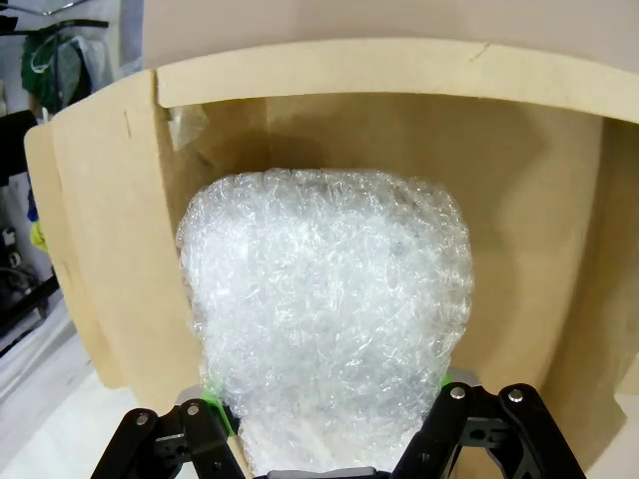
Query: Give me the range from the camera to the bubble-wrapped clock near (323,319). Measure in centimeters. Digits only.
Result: 10.0
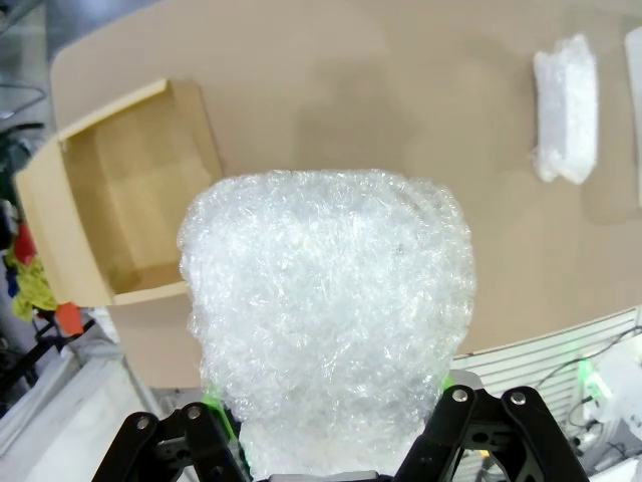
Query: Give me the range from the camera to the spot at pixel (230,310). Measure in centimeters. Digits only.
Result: 10.3
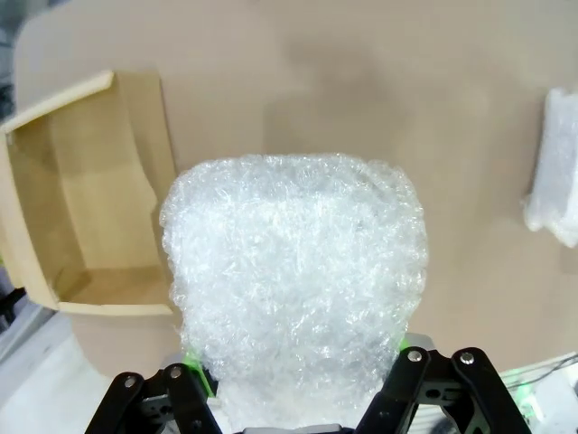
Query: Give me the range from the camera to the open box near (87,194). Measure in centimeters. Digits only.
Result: 37.2
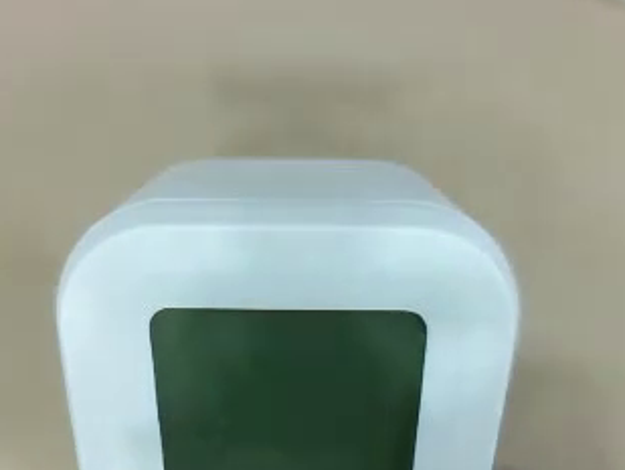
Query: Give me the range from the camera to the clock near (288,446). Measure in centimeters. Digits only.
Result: 9.9
